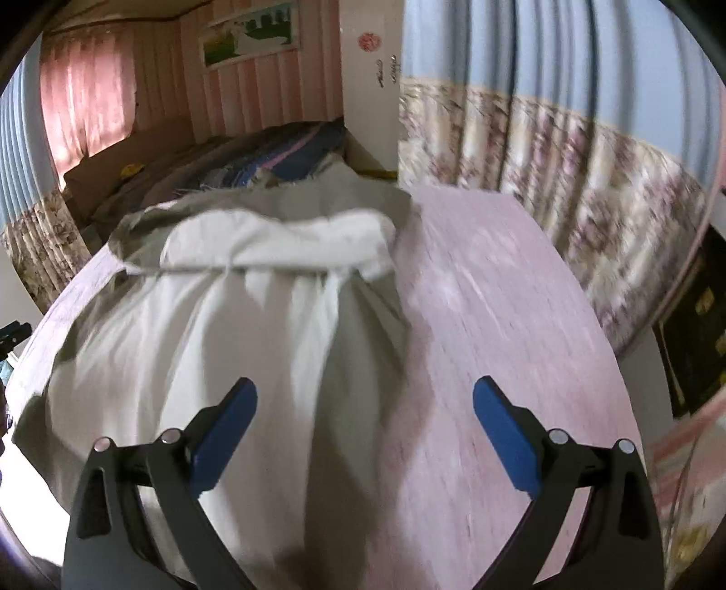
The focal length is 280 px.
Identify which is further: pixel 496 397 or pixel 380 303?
pixel 380 303

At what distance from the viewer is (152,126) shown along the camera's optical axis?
6.784ft

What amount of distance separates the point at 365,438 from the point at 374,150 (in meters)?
2.715

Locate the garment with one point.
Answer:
[236,326]

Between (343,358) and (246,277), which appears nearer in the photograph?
(343,358)

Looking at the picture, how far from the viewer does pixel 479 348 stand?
0.251 metres

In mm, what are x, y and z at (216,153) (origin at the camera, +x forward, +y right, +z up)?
(1911, -1260, 1236)

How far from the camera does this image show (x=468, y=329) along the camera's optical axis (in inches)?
10.59

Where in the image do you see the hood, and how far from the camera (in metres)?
(277, 240), 0.315 metres

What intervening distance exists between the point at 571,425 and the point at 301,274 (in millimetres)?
317

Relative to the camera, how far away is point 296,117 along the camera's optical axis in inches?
106.61

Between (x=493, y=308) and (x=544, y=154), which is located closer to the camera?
(x=493, y=308)

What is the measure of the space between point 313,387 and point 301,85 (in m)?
3.375

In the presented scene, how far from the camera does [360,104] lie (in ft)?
6.954

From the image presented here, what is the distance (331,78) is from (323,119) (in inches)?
20.44

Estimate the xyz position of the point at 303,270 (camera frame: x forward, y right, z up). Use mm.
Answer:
(307, -67, 32)

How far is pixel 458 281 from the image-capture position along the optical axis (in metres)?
0.324

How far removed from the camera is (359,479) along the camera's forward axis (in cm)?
16.7

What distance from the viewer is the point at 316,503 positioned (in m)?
0.155
